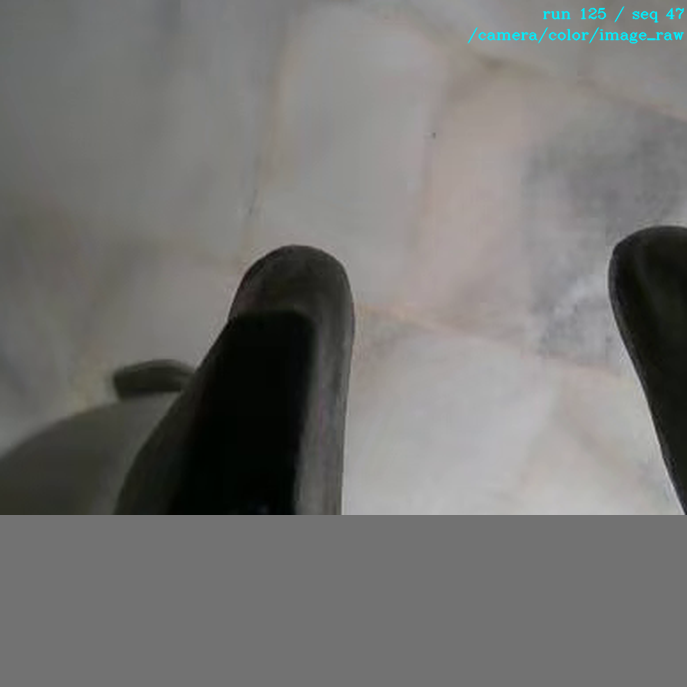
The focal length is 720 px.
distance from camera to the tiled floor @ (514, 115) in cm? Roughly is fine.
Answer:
Around 66 cm.
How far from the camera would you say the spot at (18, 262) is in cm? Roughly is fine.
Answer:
Around 66 cm.
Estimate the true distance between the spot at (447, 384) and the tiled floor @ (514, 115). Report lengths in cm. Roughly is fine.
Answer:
Around 26 cm.
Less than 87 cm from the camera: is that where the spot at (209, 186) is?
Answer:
Yes.
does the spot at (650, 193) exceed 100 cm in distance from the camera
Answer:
No.
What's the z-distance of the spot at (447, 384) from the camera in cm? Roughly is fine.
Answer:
Around 64 cm.
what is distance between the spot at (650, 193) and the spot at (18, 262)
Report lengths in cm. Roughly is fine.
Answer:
Around 58 cm.
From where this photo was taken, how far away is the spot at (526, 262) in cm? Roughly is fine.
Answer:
Around 65 cm.
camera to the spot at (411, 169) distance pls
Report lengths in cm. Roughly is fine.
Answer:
Around 65 cm.
